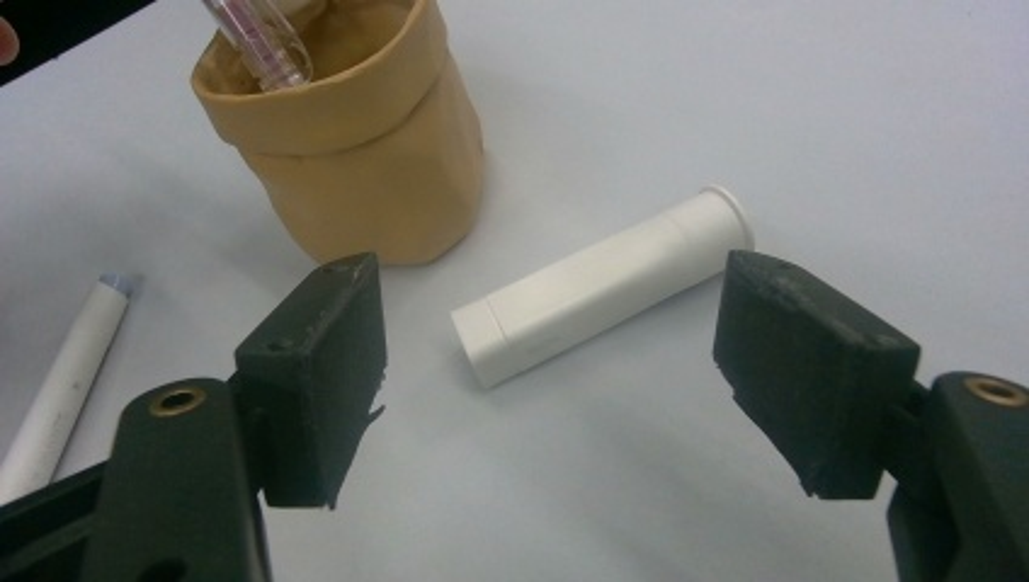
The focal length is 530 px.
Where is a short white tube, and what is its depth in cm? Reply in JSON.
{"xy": [600, 284], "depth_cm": 14.8}
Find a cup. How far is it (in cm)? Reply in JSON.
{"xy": [365, 158], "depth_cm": 14.6}
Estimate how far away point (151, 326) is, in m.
0.196
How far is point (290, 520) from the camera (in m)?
0.144
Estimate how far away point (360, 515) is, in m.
0.142
